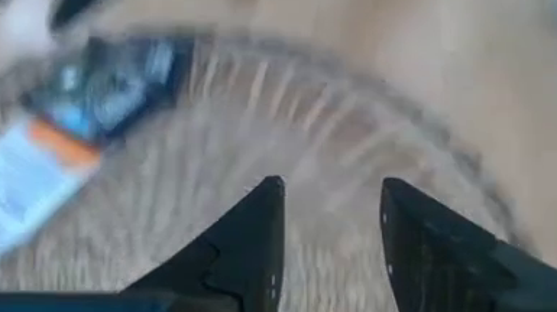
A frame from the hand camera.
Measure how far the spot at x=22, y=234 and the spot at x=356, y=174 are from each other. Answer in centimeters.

around 17.4 cm

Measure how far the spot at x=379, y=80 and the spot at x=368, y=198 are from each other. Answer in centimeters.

around 9.7 cm

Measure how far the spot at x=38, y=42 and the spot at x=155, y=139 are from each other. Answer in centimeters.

around 14.0 cm

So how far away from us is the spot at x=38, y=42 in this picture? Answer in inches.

around 13.3 in

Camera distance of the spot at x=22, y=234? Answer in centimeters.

around 23.2 cm

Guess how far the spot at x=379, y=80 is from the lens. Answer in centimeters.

around 31.0 cm

